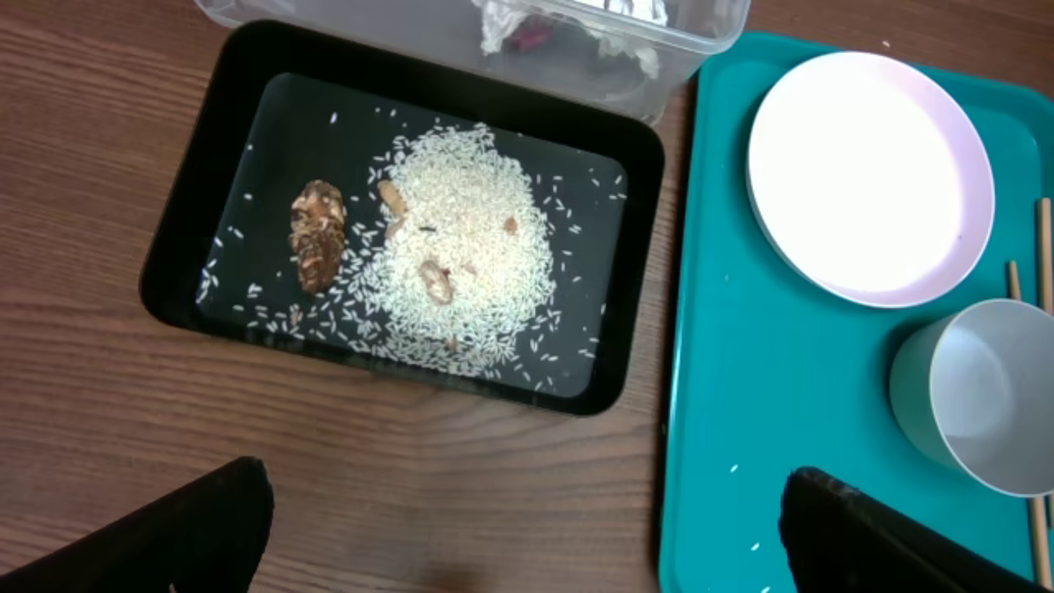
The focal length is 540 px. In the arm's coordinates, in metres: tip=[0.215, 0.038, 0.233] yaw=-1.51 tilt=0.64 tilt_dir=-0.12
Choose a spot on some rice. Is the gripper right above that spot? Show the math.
Rice: pixel (463, 247)
Going straight down, the gripper lands at: (473, 417)
Offset right in the image ≈ -0.010 m
Offset up in the image ≈ 0.105 m
Image right, in the arm's axes = (cos(yaw), sin(yaw)) = (cos(-1.51), sin(-1.51)) = (0.061, -0.998)
Image up, in the arm's axes = (-sin(yaw), cos(yaw)) = (0.998, 0.061)
Move = offset right · image right + offset up · image up = -0.010 · (0.061, -0.998) + 0.105 · (0.998, 0.061) = (0.104, 0.016) m
New position = tip + move = (0.215, 0.038) + (0.104, 0.016) = (0.319, 0.054) m
Length of the move = √(0.104² + 0.016²) = 0.105 m
Lined up (within 0.02 m)? 0.105 ≥ 0.02, so no
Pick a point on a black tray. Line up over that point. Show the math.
Black tray: pixel (200, 216)
Going straight down, the gripper lands at: (473, 417)
Offset right in the image ≈ -0.164 m
Offset up in the image ≈ 0.115 m
Image right, in the arm's axes = (cos(yaw), sin(yaw)) = (cos(-1.51), sin(-1.51)) = (0.061, -0.998)
Image up, in the arm's axes = (-sin(yaw), cos(yaw)) = (0.998, 0.061)
Move = offset right · image right + offset up · image up = -0.164 · (0.061, -0.998) + 0.115 · (0.998, 0.061) = (0.105, 0.171) m
New position = tip + move = (0.215, 0.038) + (0.105, 0.171) = (0.320, 0.209) m
Length of the move = √(0.105² + 0.171²) = 0.201 m
Lined up to begin with (within 0.02 m)? 0.201 ≥ 0.02, so no
